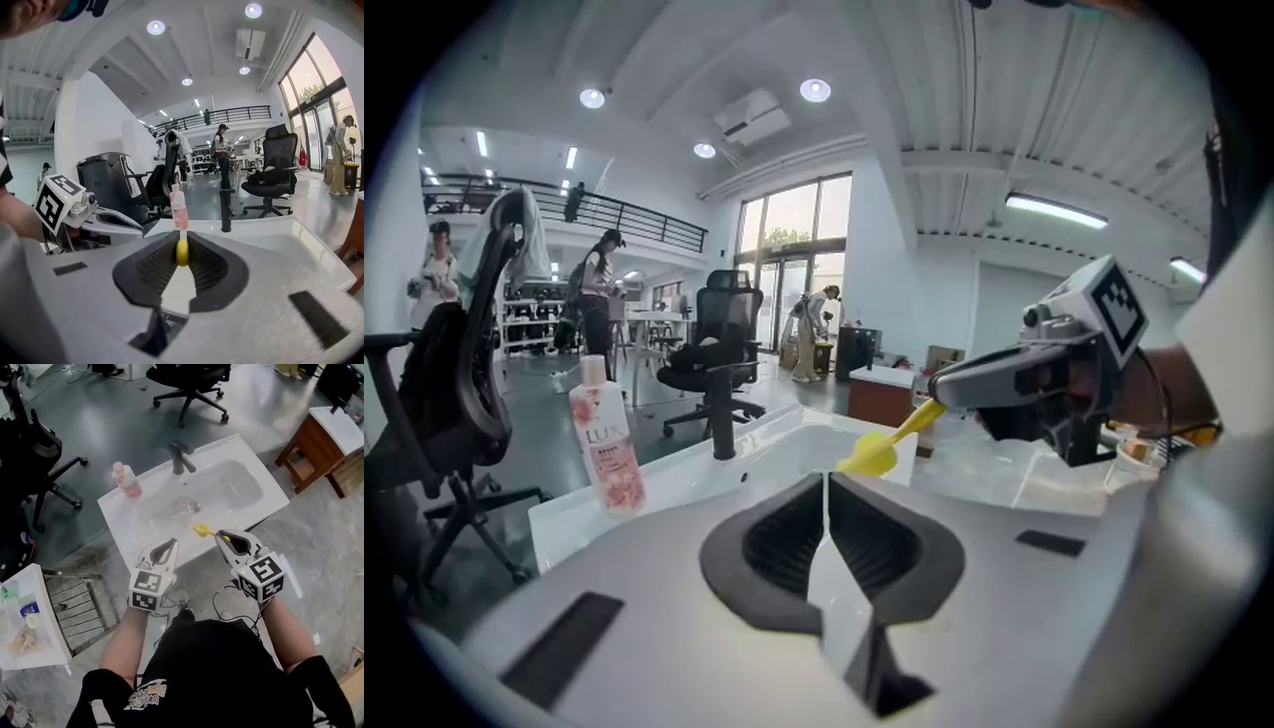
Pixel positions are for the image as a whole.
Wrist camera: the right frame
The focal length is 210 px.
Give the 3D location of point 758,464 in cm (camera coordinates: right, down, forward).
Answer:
(-13.0, 20.3, 40.4)

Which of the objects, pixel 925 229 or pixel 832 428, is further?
pixel 925 229

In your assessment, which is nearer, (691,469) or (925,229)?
(691,469)

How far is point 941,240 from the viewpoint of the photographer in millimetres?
3023

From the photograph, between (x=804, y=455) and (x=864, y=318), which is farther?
(x=864, y=318)

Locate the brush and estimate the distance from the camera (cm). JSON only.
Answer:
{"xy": [875, 446], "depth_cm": 16.7}

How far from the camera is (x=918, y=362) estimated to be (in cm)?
337.5

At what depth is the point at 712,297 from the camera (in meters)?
1.44

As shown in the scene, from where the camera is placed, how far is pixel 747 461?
1.269 ft

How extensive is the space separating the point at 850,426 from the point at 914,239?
346.4cm

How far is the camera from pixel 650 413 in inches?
56.60

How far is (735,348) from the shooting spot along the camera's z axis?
1.34m

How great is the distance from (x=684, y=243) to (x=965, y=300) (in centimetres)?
654.9

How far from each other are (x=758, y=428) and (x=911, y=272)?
3643 mm

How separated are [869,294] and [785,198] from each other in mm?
3295

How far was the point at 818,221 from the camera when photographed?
4.02 metres

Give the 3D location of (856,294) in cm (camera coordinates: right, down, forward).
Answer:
(60.9, -126.3, 364.8)

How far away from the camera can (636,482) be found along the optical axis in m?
0.21
